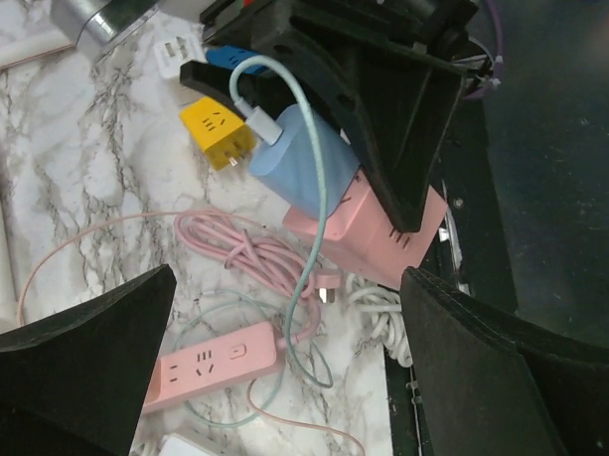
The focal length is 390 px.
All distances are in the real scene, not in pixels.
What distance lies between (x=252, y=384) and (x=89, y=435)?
0.352m

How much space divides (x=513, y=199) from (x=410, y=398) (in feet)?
0.852

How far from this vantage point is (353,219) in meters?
0.188

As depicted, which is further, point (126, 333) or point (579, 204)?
point (579, 204)

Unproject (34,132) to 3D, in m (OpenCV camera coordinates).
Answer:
(-0.357, -0.126, 0.510)

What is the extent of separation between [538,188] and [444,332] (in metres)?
0.440

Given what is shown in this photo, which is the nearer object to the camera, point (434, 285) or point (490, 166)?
point (434, 285)

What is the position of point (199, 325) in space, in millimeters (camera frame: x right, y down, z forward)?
(-119, 110, 439)

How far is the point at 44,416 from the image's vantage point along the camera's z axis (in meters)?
0.074

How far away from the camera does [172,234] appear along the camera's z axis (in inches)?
18.40

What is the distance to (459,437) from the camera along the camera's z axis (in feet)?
0.308

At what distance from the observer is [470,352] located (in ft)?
0.288

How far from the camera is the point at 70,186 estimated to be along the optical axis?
488mm

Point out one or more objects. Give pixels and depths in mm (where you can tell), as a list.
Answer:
- looped pink cord (252, 260)
- pink strip (218, 362): 372 mm

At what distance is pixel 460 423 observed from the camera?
0.094m

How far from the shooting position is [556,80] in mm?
496

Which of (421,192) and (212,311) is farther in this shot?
(212,311)

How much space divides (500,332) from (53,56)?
2.153 feet
